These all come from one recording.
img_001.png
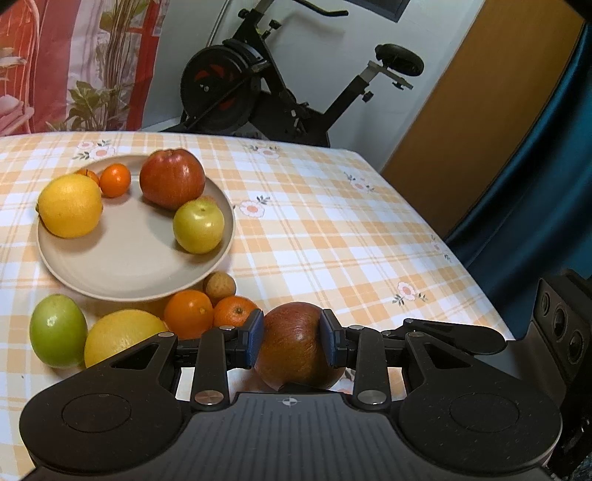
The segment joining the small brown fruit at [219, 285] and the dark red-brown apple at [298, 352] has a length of 94 mm.
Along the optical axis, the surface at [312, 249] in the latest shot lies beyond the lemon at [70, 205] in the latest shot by 143 mm.
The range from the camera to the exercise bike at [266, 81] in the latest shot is 1068 mm.
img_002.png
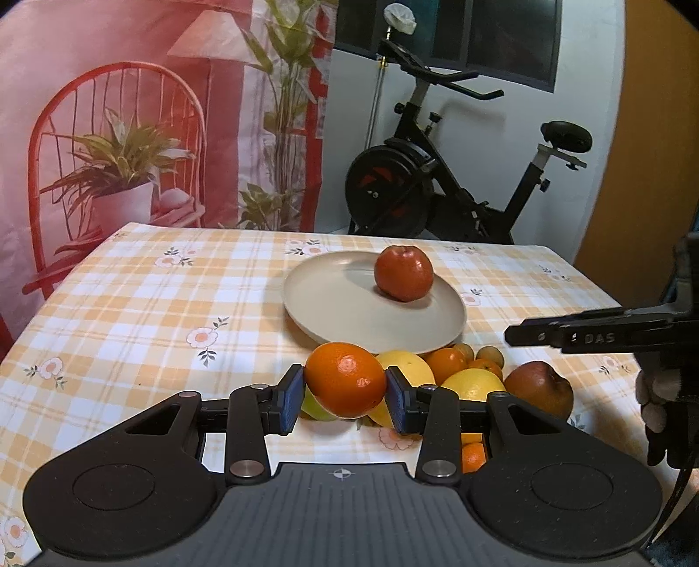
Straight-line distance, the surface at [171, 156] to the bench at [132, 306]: 409 mm.
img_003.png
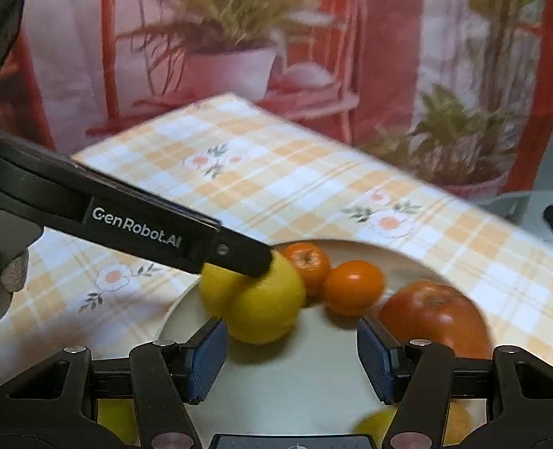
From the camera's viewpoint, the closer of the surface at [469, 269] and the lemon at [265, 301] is the lemon at [265, 301].
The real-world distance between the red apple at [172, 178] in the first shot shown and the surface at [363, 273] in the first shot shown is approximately 234 mm.
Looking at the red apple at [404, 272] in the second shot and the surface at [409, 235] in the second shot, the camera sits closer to the red apple at [404, 272] in the second shot.
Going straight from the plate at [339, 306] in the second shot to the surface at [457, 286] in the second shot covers 179 mm.
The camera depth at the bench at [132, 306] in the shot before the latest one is 313 mm.
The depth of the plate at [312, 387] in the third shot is 217 mm.
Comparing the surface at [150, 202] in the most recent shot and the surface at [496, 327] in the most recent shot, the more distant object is the surface at [496, 327] in the most recent shot.
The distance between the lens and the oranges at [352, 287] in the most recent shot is 238 mm.
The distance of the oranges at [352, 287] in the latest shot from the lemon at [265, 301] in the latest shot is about 56 mm.
